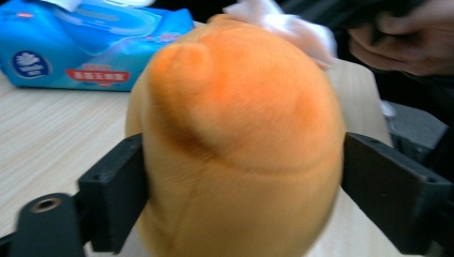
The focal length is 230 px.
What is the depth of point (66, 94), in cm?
25.1
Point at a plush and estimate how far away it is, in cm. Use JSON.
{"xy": [236, 116], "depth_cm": 6.6}
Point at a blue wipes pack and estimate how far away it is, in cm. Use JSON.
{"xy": [86, 47], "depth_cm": 22.4}
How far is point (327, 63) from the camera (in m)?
0.12
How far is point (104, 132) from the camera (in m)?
0.22
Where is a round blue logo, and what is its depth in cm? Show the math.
Position in the image: (30, 65)
Endpoints: (31, 51), (31, 77)
Span in pixels = 77 - 51 = 26 px
True span ~ 2.7 cm
Depth = focal length * true span / span in pixels = 230 * 2.7 / 26 = 23.9 cm
